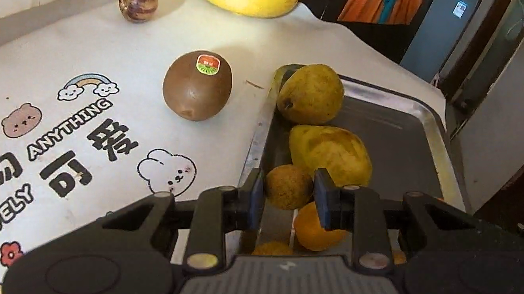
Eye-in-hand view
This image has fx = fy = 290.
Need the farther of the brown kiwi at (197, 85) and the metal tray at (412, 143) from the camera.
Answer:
The metal tray
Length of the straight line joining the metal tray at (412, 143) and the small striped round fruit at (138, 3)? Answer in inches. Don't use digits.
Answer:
Fourteen inches
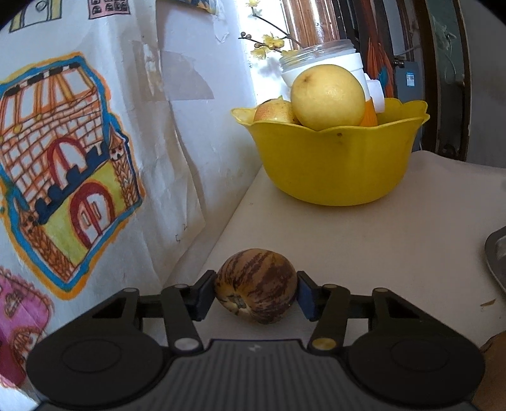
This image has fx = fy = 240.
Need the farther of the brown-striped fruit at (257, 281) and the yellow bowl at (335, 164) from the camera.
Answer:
The yellow bowl
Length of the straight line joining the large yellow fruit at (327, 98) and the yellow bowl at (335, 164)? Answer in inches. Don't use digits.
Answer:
Two inches
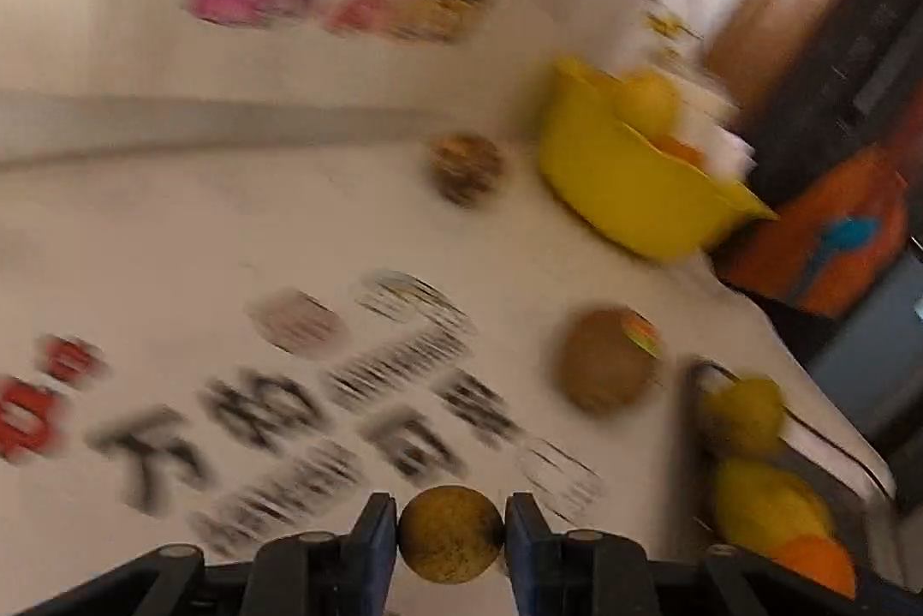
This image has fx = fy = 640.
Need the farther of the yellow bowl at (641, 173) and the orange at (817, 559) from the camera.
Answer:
The yellow bowl
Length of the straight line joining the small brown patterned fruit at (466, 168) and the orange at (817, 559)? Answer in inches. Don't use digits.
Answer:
Twelve inches
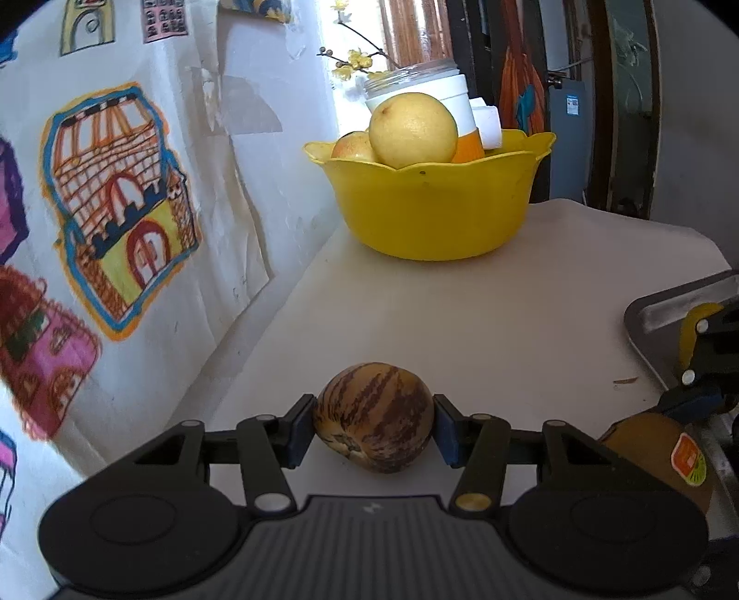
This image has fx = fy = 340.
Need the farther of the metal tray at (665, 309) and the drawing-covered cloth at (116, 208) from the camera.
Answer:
The metal tray
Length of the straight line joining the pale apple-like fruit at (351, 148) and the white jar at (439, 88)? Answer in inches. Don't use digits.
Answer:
Three inches
